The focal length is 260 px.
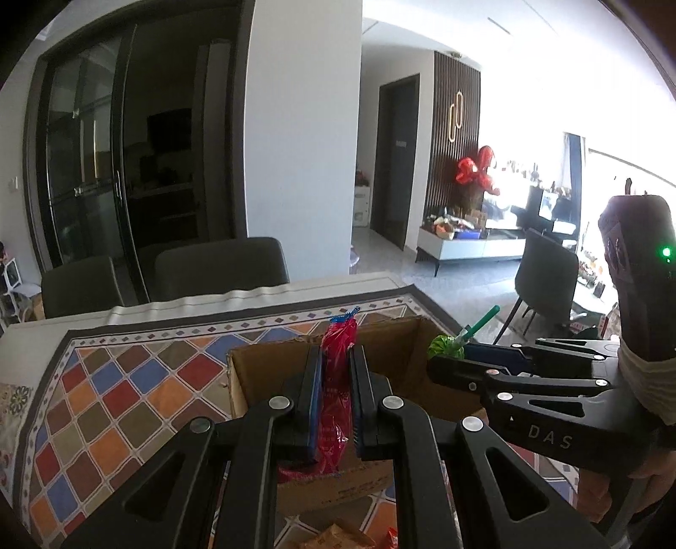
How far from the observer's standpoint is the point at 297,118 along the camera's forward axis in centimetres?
107.1

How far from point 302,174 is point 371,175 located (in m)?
2.385

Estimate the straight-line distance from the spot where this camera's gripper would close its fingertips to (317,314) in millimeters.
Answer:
424

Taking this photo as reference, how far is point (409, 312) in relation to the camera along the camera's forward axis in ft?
1.869

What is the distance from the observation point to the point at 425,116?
203.9cm

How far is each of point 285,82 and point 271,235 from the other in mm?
812

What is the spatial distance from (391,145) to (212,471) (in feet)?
11.578

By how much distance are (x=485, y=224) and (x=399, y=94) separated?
1.821 m

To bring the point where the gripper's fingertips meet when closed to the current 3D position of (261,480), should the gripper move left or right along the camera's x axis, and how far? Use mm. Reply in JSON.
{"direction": "left", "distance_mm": 17}

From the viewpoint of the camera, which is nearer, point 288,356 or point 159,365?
point 288,356

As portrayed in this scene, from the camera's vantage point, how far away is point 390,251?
2857 mm

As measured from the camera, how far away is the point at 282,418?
0.074m

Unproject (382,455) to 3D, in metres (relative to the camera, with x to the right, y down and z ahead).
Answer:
(0.015, 0.051, 0.066)

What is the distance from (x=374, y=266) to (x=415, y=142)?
139.3 centimetres

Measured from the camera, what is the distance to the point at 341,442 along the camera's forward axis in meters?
0.110

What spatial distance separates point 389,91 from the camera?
8.349 feet

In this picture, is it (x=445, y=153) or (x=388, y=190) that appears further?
(x=388, y=190)

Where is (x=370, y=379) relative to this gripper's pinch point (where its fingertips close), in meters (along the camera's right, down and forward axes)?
(0.014, 0.000, -0.036)

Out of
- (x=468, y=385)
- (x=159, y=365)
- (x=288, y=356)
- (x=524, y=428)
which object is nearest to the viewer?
(x=524, y=428)

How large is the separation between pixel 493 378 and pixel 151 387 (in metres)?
0.465

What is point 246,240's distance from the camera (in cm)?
64.8

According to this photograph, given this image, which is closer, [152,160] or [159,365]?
[159,365]

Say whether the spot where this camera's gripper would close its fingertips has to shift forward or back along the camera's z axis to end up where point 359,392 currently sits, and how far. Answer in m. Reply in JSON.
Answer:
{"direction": "back", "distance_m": 0.044}

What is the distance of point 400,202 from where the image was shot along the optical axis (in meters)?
2.931

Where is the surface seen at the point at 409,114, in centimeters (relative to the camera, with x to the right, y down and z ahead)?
(82.5, -192.4, 233.8)

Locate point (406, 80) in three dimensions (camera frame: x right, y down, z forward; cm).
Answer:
(79.6, -229.0, 212.6)

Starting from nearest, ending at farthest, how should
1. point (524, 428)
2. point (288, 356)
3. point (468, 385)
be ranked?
1. point (524, 428)
2. point (468, 385)
3. point (288, 356)
